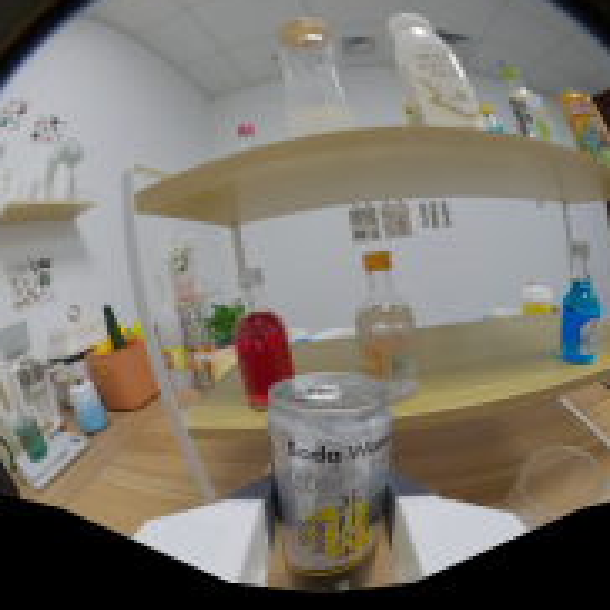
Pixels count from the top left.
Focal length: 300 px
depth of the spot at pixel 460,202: 1.76 meters.
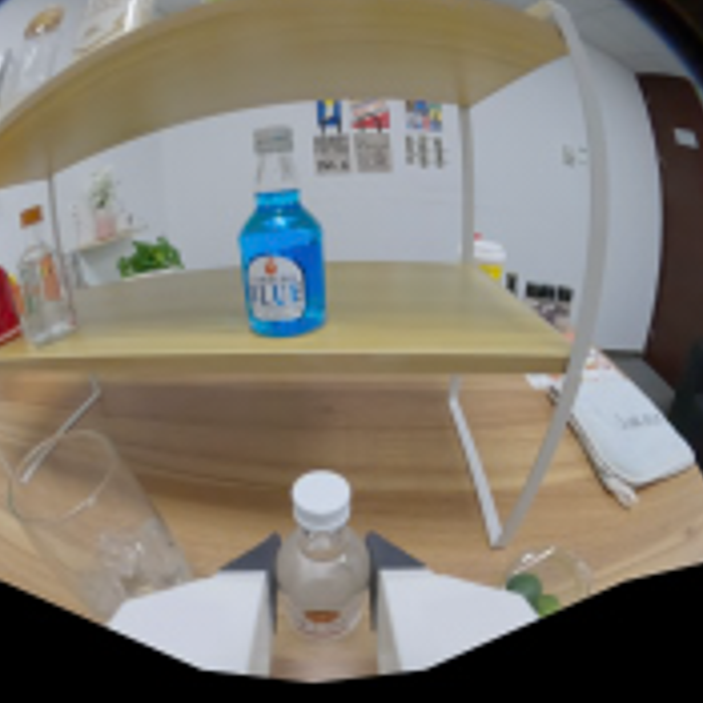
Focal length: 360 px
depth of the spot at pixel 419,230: 1.86 meters.
